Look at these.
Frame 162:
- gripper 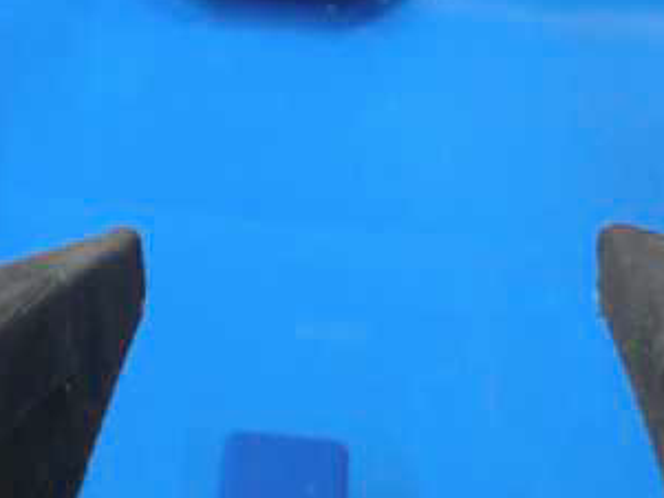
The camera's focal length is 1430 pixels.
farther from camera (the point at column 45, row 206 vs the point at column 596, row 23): point at column 596, row 23
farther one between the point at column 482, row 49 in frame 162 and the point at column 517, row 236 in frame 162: point at column 482, row 49 in frame 162
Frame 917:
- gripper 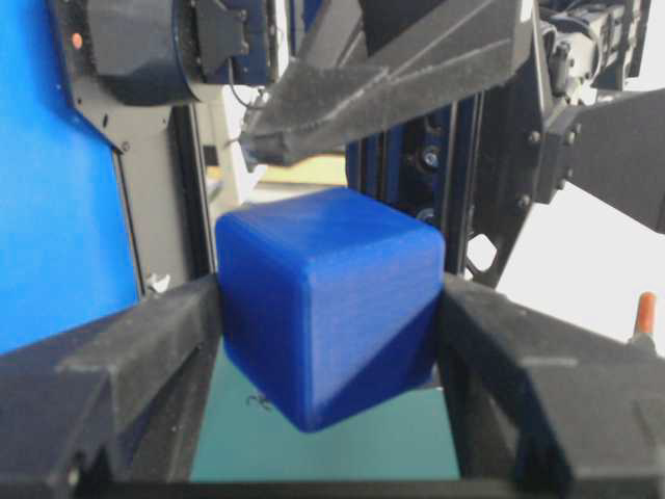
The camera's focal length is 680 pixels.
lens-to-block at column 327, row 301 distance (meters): 0.125
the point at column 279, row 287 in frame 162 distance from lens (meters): 0.578
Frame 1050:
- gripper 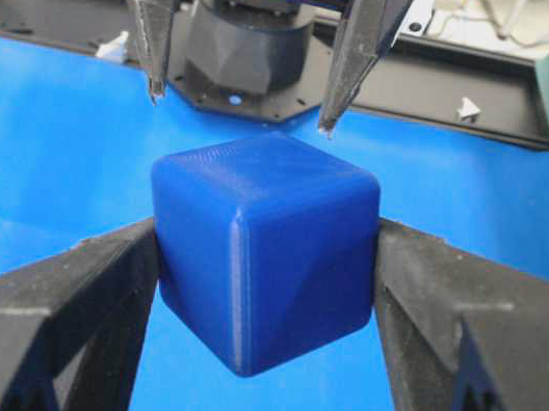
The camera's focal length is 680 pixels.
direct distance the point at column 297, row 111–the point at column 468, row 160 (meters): 0.183
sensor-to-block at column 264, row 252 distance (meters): 0.117
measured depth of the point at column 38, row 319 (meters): 0.089
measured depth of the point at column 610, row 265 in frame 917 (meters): 2.430
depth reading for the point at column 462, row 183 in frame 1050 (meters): 0.673
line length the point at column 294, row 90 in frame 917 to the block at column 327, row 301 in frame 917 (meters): 0.061
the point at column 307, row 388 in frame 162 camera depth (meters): 0.537
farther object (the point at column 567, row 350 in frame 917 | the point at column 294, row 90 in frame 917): point at column 294, row 90 in frame 917
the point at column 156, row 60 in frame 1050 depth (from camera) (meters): 0.243
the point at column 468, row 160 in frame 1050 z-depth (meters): 0.696
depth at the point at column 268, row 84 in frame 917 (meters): 0.551
